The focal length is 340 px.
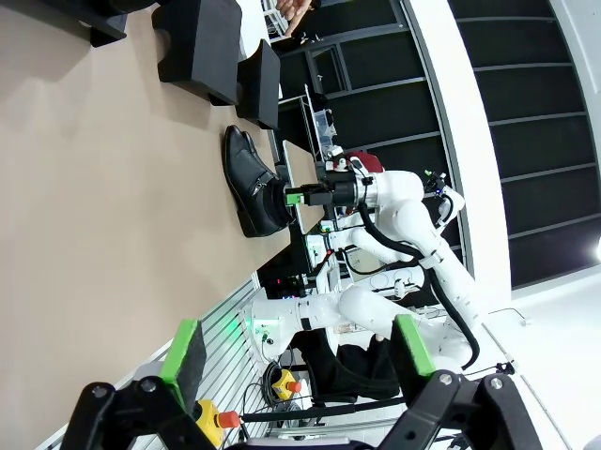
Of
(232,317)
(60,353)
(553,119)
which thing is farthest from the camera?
(553,119)

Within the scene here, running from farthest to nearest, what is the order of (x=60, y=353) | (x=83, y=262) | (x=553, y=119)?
(x=553, y=119) → (x=83, y=262) → (x=60, y=353)

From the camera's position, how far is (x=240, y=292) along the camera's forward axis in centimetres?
103.0

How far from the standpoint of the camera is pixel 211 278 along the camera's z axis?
59.1cm

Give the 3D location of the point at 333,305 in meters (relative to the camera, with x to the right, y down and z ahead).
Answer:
(0.102, 0.226, 1.005)

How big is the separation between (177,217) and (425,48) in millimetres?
4667

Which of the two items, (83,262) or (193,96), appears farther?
(193,96)

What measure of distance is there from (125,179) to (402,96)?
4656 mm

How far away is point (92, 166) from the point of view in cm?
34.1

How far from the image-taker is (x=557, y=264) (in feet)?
12.99

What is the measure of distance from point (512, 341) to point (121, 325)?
4.05m

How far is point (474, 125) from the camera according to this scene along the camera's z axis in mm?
3966

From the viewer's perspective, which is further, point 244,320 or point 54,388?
point 244,320

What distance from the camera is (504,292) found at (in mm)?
4124

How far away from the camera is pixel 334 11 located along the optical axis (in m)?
4.28

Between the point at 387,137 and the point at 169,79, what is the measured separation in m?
4.37

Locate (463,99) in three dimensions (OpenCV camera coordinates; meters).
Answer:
(2.179, -1.740, 3.952)

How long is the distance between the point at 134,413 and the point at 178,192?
485mm

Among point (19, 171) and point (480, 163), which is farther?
point (480, 163)

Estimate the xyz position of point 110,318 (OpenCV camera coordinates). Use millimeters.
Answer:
(-210, 98, 329)

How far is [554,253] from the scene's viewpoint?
12.982ft

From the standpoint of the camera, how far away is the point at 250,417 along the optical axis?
2.410 ft

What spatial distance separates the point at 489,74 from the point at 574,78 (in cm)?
150.2
